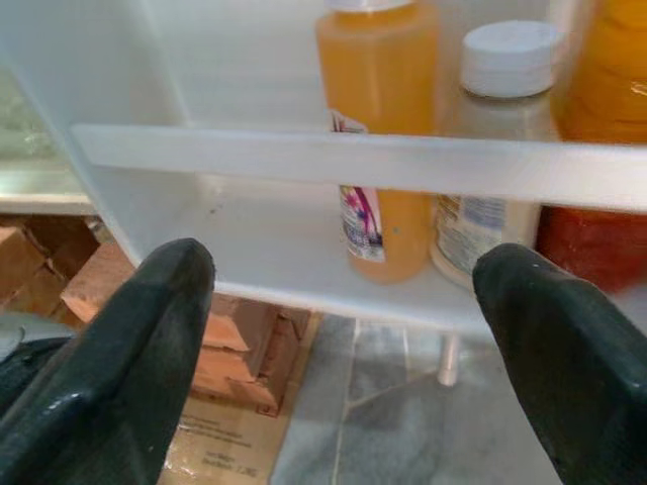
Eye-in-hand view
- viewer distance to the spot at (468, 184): 0.176 metres
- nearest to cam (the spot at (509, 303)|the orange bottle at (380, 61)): The spot at (509, 303)
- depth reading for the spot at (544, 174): 0.159 metres
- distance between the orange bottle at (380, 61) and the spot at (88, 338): 0.171 metres
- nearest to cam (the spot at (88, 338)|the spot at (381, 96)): The spot at (88, 338)
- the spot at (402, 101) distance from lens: 0.203 metres
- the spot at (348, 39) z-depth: 0.185 metres
